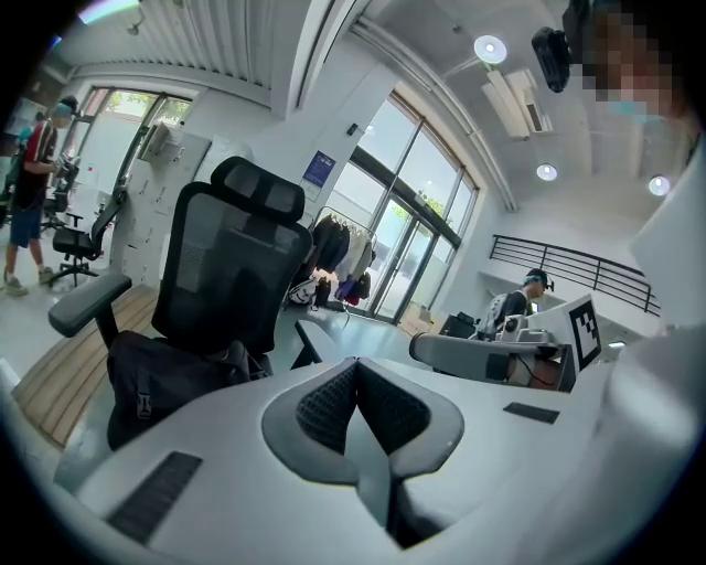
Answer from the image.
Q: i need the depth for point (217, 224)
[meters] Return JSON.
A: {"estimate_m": 0.48}
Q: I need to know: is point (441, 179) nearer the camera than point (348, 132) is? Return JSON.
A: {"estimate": false}
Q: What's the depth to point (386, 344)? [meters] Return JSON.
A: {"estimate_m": 2.74}
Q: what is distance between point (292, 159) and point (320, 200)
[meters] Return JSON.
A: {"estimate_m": 0.69}
